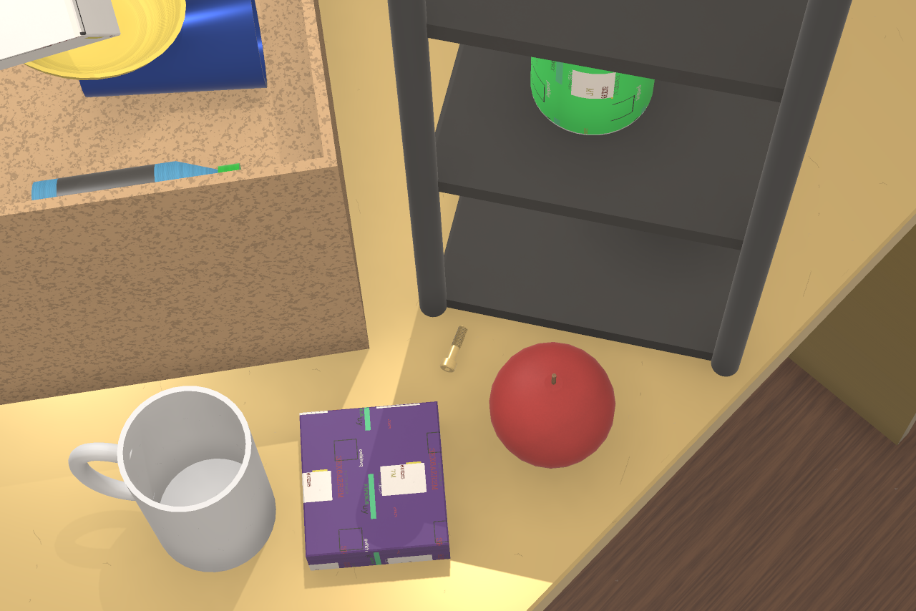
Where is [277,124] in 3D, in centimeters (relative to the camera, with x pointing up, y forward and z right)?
(11.6, 110.8, -11.6)

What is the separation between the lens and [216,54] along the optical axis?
1.067m

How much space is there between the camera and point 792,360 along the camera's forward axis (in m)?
1.997

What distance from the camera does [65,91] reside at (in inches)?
44.22

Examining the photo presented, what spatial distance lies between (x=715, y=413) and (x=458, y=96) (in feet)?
0.812

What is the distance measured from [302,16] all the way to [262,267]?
276 mm

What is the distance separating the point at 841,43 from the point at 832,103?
0.047 metres

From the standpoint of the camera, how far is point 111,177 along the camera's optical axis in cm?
104.6

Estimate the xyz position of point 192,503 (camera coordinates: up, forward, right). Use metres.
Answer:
(-0.114, 0.999, -0.153)

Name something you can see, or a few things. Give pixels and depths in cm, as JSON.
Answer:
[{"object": "box", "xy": [373, 486], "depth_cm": 97.6}]

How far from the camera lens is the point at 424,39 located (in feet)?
2.588

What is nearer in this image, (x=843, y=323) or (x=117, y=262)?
(x=117, y=262)

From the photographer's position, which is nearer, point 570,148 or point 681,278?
point 570,148

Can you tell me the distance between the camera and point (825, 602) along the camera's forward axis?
6.149 feet

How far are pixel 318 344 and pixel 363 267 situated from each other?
0.066 metres

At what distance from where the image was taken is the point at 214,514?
2.965 feet

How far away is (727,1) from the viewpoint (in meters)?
0.783

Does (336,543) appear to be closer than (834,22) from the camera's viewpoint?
No
